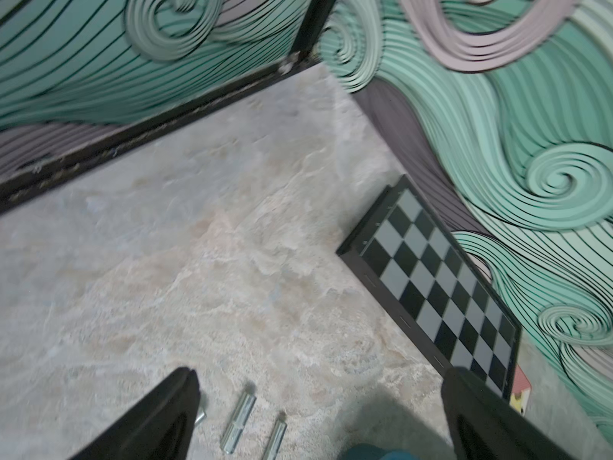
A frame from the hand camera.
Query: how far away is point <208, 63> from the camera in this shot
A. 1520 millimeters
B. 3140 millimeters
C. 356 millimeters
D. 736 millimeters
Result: C
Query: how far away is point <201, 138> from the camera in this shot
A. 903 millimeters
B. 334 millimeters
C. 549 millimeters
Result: B
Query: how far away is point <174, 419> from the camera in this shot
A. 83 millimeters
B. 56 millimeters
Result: A
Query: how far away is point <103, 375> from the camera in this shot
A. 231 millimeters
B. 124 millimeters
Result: A
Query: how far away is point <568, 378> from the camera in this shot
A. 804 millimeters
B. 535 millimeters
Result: B
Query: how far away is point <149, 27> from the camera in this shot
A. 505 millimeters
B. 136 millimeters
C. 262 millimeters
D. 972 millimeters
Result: C
